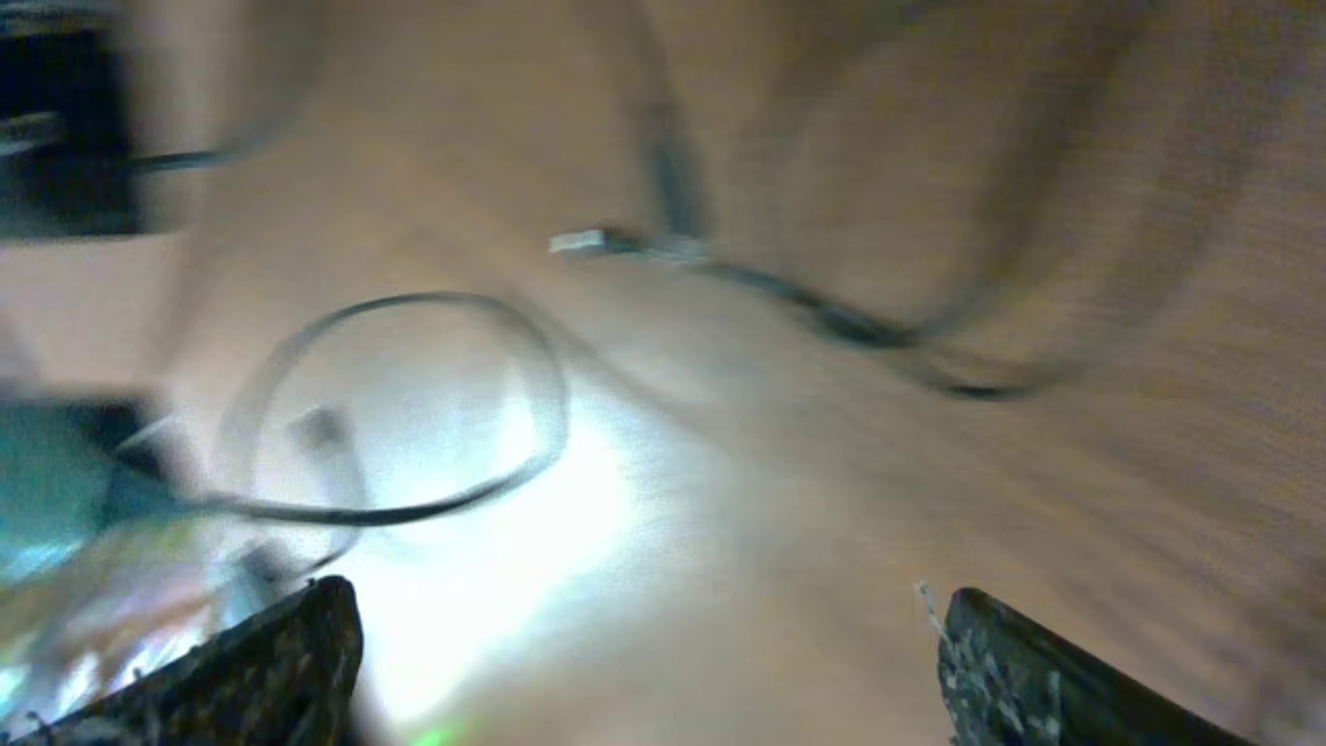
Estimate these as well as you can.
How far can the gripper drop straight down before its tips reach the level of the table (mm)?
133 mm.

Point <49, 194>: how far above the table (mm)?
179 mm.

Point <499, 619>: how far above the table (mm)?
0 mm.

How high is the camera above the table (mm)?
207 mm.

